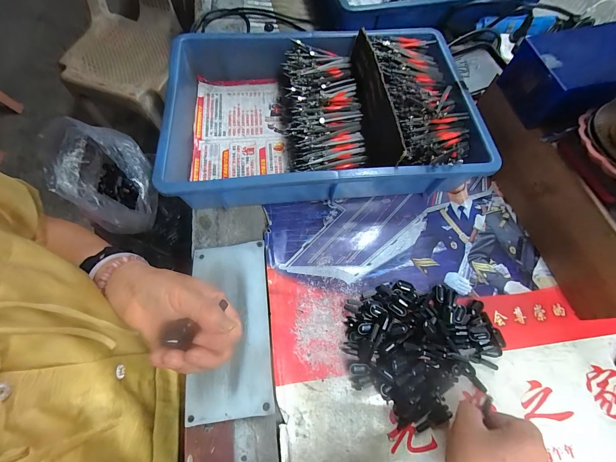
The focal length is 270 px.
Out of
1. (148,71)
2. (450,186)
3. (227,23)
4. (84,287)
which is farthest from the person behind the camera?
(148,71)

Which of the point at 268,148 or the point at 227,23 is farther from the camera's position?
the point at 227,23

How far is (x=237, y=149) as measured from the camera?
0.430 meters

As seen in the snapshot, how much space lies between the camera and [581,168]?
30.3 cm

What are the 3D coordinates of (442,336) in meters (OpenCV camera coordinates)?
(0.158, 0.125, 0.314)

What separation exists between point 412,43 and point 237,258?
442mm

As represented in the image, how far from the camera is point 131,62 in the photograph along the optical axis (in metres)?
0.916

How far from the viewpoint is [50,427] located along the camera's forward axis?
0.193m

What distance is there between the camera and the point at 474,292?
35.6cm

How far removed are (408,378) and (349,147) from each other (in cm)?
30.6

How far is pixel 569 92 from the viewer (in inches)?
11.60

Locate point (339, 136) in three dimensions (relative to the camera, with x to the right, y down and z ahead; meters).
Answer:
(0.046, -0.137, 0.387)

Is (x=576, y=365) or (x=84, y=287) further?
(x=576, y=365)

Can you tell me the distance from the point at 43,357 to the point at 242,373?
17.2cm

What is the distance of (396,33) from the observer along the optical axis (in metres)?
0.445

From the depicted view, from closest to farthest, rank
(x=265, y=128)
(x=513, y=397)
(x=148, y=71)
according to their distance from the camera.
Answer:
(x=513, y=397) → (x=265, y=128) → (x=148, y=71)

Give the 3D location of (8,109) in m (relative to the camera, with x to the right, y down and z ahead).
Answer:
(-1.457, -0.591, 1.298)

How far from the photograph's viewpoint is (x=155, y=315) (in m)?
0.247

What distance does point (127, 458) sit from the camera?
23.0cm

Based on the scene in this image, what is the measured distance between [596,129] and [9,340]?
0.563 meters

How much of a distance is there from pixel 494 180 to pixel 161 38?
1144mm

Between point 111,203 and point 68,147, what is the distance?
0.415 ft
